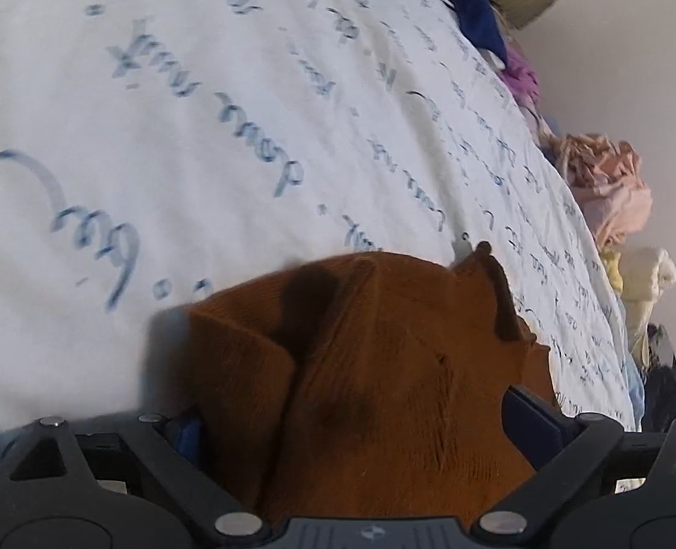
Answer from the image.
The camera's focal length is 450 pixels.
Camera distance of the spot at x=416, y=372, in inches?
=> 7.9in
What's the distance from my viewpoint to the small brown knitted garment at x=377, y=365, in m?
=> 0.173m
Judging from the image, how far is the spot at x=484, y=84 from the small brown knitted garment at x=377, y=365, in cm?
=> 41.0cm
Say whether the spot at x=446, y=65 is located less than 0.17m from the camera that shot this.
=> No
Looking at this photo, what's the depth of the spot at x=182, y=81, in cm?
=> 14.3cm
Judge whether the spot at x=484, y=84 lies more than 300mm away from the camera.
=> Yes
